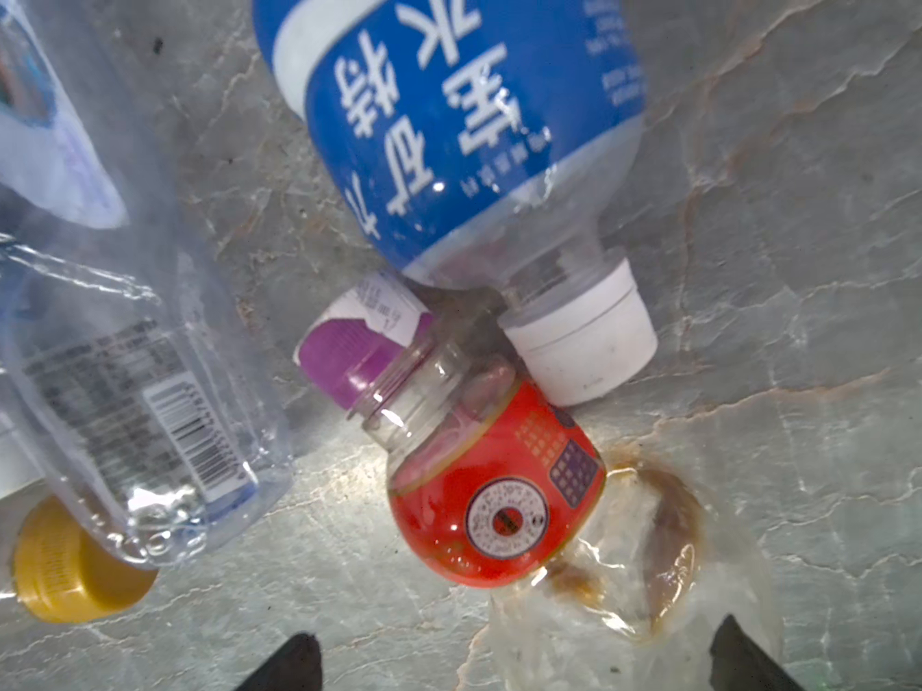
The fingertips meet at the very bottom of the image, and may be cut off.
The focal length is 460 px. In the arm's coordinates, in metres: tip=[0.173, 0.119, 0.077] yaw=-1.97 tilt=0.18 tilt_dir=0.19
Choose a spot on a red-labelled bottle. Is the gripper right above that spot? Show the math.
Red-labelled bottle: pixel (493, 498)
Going straight down, the gripper lands at: (531, 486)
Offset right in the picture: about -0.005 m
Offset up in the picture: about 0.027 m (measured in the arm's xy plane; from this camera angle, the point appears below the landing spot)
Picture right, in the arm's axes = (cos(yaw), sin(yaw)) = (cos(-1.97), sin(-1.97)) = (-0.389, -0.921)
Picture up, in the arm's axes = (-sin(yaw), cos(yaw)) = (0.921, -0.389)
Move = offset right * picture right + offset up * picture up = -0.005 * (-0.389, -0.921) + 0.027 * (0.921, -0.389) = (0.027, -0.006) m
Goal = tip + move = (0.173, 0.119) + (0.027, -0.006) = (0.200, 0.113) m
Length of the move = sqrt(0.027^2 + (-0.006)^2) = 0.028 m
Lined up (within 0.02 m)? 0.028 >= 0.02, so no
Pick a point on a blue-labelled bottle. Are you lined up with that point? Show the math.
Blue-labelled bottle: pixel (464, 129)
Going straight down, the gripper lands at: (531, 486)
Offset right in the picture: about -0.007 m
Offset up in the picture: about 0.091 m
Picture right, in the arm's axes = (cos(yaw), sin(yaw)) = (cos(-1.97), sin(-1.97)) = (-0.389, -0.921)
Picture up, in the arm's axes = (-sin(yaw), cos(yaw)) = (0.921, -0.389)
Move = offset right * picture right + offset up * picture up = -0.007 * (-0.389, -0.921) + 0.091 * (0.921, -0.389) = (0.087, -0.029) m
Goal = tip + move = (0.173, 0.119) + (0.087, -0.029) = (0.260, 0.090) m
Length of the move = sqrt(0.087^2 + (-0.029)^2) = 0.092 m
Lined up (within 0.02 m)? 0.092 >= 0.02, so no
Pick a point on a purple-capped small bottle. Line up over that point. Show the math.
Purple-capped small bottle: pixel (351, 348)
Going straight down, the gripper lands at: (531, 486)
Offset right in the picture: about -0.038 m
Offset up in the picture: about 0.054 m
Picture right, in the arm's axes = (cos(yaw), sin(yaw)) = (cos(-1.97), sin(-1.97)) = (-0.389, -0.921)
Picture up, in the arm's axes = (-sin(yaw), cos(yaw)) = (0.921, -0.389)
Move = offset right * picture right + offset up * picture up = -0.038 * (-0.389, -0.921) + 0.054 * (0.921, -0.389) = (0.065, 0.014) m
Goal = tip + move = (0.173, 0.119) + (0.065, 0.014) = (0.238, 0.133) m
Length of the move = sqrt(0.065^2 + 0.014^2) = 0.066 m
Lined up before the move (within 0.02 m)? 0.066 >= 0.02, so no
